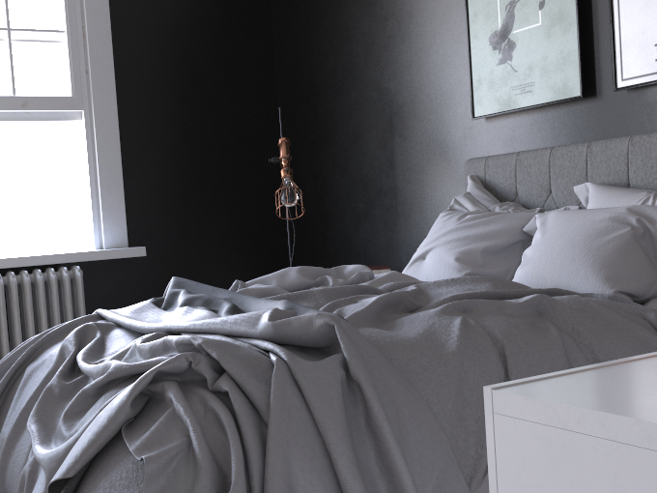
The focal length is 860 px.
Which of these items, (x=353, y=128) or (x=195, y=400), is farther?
(x=353, y=128)

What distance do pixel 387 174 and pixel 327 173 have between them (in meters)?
0.76

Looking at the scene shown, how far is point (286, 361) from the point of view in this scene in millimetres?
2207

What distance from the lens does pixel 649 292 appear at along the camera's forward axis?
131 inches

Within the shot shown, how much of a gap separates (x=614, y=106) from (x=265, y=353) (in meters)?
2.59

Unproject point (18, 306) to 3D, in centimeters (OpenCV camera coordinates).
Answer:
(-202, 39, 545)

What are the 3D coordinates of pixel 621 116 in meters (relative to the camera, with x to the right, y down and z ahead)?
(1.37, -0.61, 4.15)

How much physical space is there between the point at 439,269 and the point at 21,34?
3.47m

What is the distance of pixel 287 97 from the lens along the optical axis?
267 inches

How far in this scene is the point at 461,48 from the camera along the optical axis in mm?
5051

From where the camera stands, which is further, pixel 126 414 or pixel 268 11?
pixel 268 11

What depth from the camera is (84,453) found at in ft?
7.02

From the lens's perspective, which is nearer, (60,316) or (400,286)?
(400,286)

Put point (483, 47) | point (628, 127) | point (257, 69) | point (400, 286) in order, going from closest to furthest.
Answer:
point (400, 286), point (628, 127), point (483, 47), point (257, 69)

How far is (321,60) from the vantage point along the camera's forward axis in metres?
6.32

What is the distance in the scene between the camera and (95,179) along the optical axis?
6018mm

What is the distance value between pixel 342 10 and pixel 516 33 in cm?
177

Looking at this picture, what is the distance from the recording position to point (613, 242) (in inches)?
133

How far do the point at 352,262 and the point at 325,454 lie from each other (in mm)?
4112

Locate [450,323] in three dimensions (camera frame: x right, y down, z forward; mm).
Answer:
(386, 244, 2751)

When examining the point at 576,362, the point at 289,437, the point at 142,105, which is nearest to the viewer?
the point at 289,437

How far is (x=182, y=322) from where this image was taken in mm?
2693

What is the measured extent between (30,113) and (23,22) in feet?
2.02
